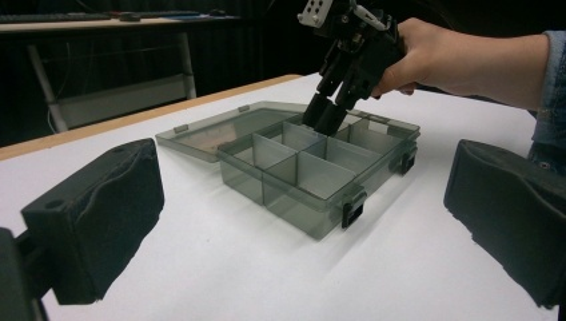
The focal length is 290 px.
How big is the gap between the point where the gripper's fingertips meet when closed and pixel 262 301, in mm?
124

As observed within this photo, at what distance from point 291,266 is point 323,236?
0.130ft

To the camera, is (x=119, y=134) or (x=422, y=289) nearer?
(x=422, y=289)

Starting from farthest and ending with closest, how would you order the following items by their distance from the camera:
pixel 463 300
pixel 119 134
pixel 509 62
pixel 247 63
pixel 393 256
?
pixel 247 63
pixel 119 134
pixel 509 62
pixel 393 256
pixel 463 300

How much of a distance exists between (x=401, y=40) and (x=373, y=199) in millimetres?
171

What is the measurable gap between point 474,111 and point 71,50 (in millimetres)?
1609

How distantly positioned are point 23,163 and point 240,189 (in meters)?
0.270

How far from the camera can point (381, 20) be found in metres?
0.277

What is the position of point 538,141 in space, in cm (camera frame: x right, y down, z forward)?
(26.0, -2.0, 29.2)

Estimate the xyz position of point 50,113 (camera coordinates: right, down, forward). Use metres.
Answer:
(-1.089, -0.223, 1.341)

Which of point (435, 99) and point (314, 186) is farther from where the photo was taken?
point (435, 99)

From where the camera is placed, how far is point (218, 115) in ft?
1.473

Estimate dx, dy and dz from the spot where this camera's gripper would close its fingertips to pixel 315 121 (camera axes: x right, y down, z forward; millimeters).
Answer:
(34, -43, 242)

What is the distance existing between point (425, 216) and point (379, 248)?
0.066m

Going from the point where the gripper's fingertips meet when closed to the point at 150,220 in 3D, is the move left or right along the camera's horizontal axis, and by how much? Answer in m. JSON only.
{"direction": "left", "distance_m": 0.043}

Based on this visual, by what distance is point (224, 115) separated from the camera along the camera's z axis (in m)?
0.454

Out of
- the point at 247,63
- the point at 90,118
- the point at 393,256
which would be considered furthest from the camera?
the point at 247,63

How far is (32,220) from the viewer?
0.055 metres

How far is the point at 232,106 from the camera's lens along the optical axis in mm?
536

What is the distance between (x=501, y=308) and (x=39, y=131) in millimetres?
1793

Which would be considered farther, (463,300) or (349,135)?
(349,135)

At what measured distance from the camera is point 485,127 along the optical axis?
0.450 metres

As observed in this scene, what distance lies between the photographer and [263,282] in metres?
0.198

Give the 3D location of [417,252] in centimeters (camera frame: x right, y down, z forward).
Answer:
(10.3, 7.0, 22.3)

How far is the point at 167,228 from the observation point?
24.4 centimetres

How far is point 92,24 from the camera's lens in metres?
0.893

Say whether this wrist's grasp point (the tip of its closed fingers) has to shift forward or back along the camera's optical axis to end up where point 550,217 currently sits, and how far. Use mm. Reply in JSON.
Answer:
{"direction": "back", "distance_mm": 49}
